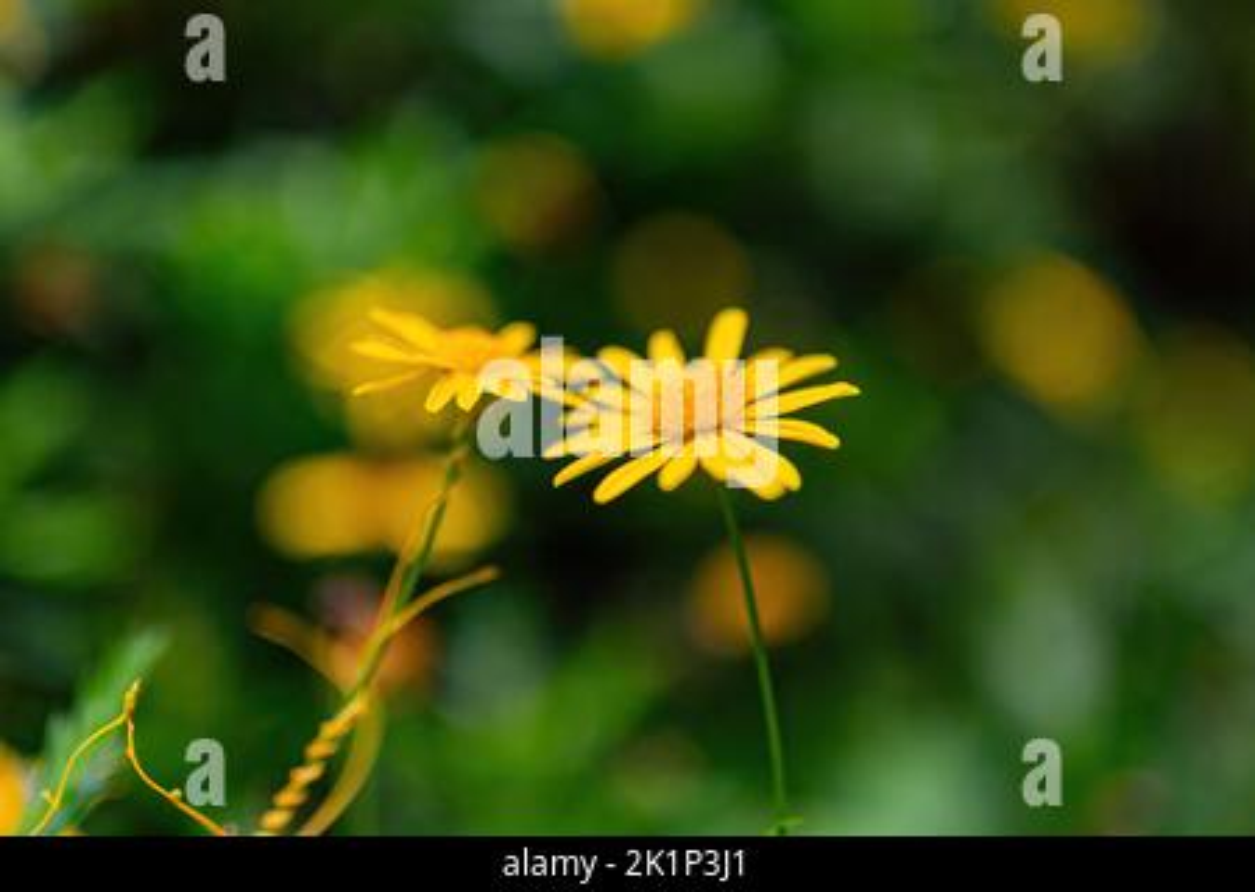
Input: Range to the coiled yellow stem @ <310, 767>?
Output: 403 mm
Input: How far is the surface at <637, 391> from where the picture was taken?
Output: 435 mm
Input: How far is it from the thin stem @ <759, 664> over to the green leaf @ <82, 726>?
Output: 113 mm
